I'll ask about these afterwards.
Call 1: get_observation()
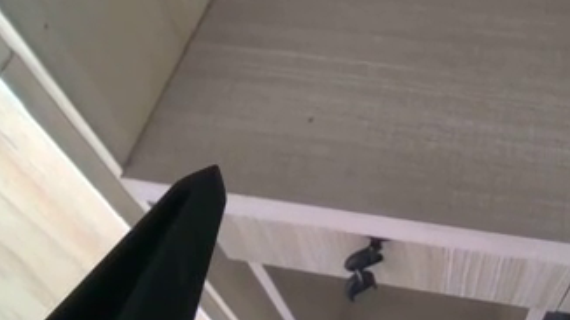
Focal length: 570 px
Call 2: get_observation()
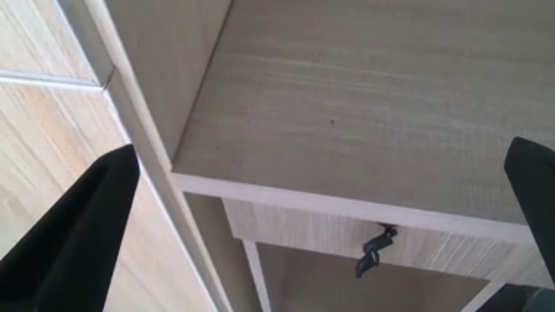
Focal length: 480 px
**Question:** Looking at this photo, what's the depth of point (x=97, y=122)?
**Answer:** It's 0.300 m away.

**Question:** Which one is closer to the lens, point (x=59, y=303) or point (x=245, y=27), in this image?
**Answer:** Point (x=59, y=303) is closest.

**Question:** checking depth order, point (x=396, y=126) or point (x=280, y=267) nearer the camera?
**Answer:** point (x=396, y=126)

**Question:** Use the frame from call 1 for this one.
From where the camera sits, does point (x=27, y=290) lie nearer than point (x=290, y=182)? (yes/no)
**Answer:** No.

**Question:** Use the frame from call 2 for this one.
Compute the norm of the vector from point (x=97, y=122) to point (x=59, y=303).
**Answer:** The distance is about 0.231 m.

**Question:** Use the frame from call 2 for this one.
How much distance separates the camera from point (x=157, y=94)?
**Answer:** Its depth is about 0.326 m.

